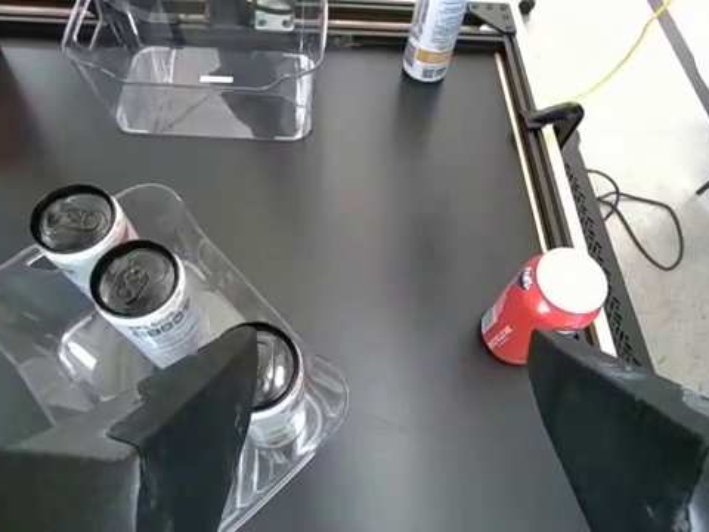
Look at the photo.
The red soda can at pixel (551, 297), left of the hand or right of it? right
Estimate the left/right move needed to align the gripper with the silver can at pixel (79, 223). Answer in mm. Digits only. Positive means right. -187
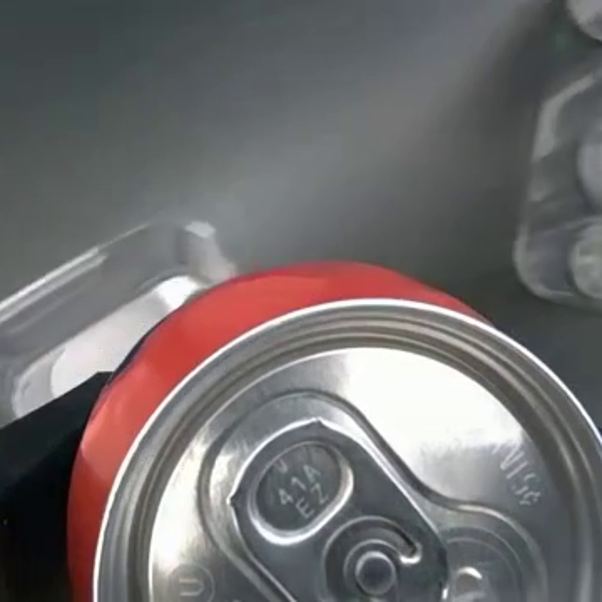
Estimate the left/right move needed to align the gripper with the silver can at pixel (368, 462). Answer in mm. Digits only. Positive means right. 6
